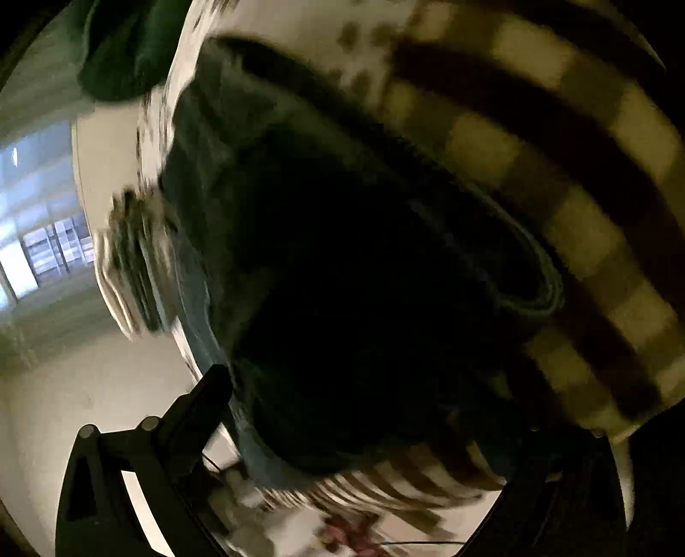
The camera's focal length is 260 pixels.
I'd like the distance from the camera to point (489, 188). [inches] Leave out the unit.
2.5
Tell me the distance between the camera and point (555, 267). [inches] Leave out the unit.
2.2
Point (426, 162) nearer to the lens than point (169, 377)? Reply YES or NO.
YES
How long would a straight line from point (166, 380) to point (426, 162) be, in inches? Leave out the unit.
109.5
Which one's further back, point (504, 370) or point (147, 391)?
point (147, 391)
I want to know how far point (166, 380) is from the camera. [inches] Leave out the unit.
79.8
I'd like to know the distance between point (169, 377) and point (555, 267). [inches] Leave out the unit.
110.4
